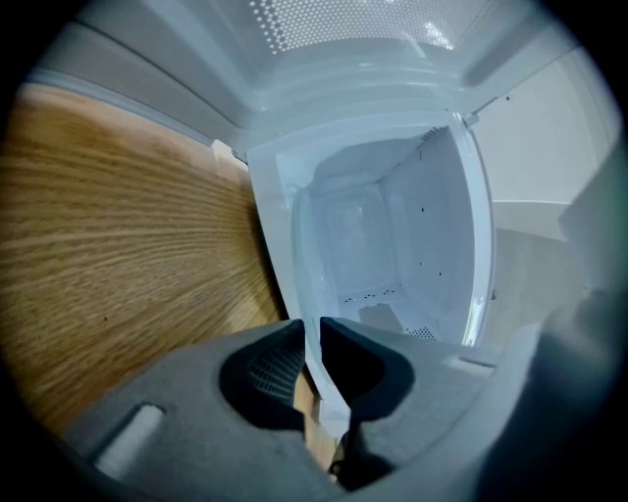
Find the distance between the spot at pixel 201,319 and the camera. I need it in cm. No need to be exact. 7 cm
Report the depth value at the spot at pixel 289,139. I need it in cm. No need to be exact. 11 cm
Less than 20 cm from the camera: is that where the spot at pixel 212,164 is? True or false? True
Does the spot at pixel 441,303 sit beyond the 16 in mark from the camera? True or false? False
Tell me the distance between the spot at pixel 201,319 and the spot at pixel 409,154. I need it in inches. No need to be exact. 11 in
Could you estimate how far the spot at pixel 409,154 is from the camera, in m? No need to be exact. 0.17 m
